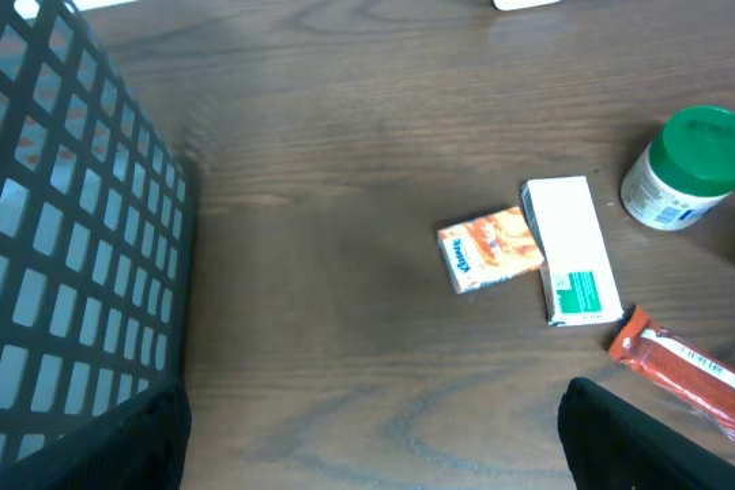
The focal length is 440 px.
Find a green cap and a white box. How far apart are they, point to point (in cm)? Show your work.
Green cap: at (707, 147), depth ≈ 31.4 cm
White box: at (583, 301), depth ≈ 34.1 cm
Gap across the image ≈ 13.7 cm
Depth gap = 34.1 − 31.4 = 2.7 cm
Total distance = √(gap across the image² + depth gap²) = √(13.7² + 2.7²) = 14.0 cm
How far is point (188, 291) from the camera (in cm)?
40.9
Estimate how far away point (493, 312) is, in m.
0.368
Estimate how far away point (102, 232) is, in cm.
26.8
